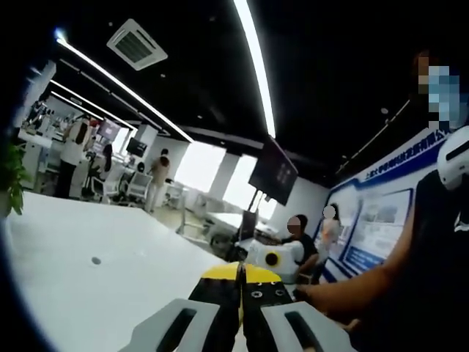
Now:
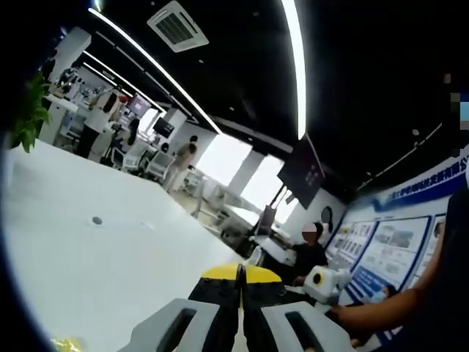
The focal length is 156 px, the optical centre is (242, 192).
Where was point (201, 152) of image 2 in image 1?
[177, 164]
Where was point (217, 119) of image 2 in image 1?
[187, 129]
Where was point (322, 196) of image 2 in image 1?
[303, 186]
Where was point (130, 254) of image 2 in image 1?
[131, 283]
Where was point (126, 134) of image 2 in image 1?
[102, 161]
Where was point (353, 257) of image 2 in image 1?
[343, 239]
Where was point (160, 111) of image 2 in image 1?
[131, 130]
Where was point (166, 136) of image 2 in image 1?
[140, 155]
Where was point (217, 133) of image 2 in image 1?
[189, 142]
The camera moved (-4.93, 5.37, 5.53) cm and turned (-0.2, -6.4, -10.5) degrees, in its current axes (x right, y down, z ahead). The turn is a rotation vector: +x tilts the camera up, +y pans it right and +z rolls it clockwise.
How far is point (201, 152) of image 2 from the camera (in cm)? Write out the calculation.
Match in image 1: (177, 164)
Lens distortion: too large to triangulate
Estimated depth ≈ 539.1 cm
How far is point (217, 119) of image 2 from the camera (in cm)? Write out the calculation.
Match in image 1: (187, 129)
Lens distortion: too large to triangulate
Estimated depth ≈ 464.5 cm
